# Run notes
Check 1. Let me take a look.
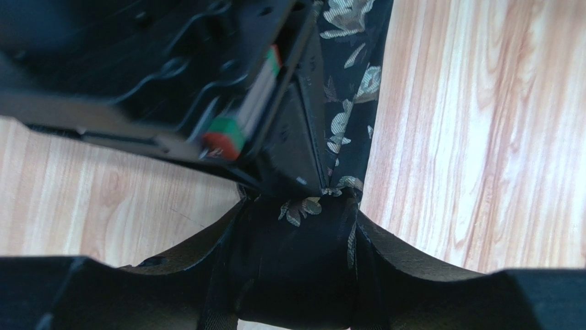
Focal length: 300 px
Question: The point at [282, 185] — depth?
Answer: 4.1 in.

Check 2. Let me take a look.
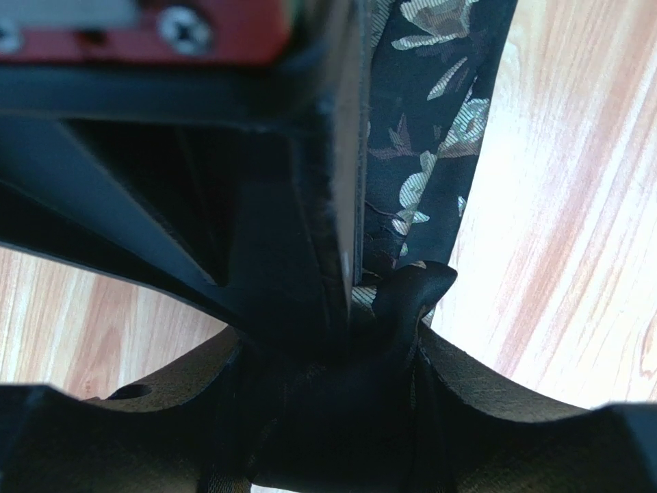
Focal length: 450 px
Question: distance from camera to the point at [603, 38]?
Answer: 5.6 in.

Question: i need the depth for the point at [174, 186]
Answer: 2.2 in.

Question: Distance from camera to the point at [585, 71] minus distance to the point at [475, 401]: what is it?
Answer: 3.0 in.

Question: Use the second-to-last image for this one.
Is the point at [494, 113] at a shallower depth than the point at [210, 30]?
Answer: No.

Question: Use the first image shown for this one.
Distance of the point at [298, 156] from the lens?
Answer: 3.8 in.

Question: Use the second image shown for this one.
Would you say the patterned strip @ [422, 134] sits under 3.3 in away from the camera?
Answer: No.

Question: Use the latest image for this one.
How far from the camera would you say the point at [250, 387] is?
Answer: 4.1 in.

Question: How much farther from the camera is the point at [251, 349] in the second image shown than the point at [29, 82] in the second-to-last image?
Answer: 1.8 in.

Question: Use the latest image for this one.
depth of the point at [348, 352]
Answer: 4.0 in.

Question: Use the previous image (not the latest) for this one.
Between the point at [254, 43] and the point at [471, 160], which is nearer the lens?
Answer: The point at [254, 43].

